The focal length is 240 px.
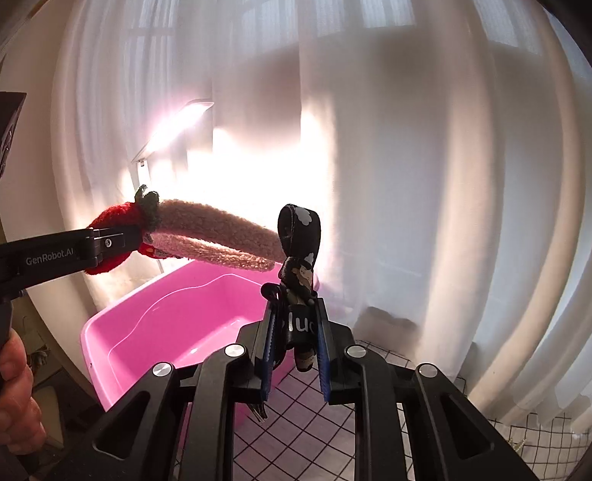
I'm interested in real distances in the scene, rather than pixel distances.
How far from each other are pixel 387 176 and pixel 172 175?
0.526m

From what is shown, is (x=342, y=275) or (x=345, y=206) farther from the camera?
(x=342, y=275)

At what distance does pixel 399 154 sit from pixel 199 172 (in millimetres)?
452

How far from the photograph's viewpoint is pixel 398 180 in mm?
302

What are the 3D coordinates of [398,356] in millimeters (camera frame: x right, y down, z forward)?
(208, 232, 402)

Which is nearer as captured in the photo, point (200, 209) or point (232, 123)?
point (200, 209)

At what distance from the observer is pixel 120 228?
0.127 m

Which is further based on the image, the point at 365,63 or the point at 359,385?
the point at 365,63

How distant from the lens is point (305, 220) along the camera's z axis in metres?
0.133

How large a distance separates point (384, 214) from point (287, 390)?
0.340m

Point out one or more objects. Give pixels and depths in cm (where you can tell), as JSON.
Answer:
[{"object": "bin", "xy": [170, 317], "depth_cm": 38.8}, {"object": "headband", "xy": [216, 236]}, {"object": "black printed strap keychain", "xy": [299, 267], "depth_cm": 12.0}, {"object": "black grid", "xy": [330, 431], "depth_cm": 27.7}]

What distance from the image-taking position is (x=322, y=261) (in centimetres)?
36.1

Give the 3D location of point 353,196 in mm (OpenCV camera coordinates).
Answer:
(75, -59, 302)

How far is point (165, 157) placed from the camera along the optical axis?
20.37 inches

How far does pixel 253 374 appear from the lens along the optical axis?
0.225 ft

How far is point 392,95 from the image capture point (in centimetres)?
24.8

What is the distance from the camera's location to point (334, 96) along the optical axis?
0.251 metres

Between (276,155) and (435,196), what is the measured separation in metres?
0.287
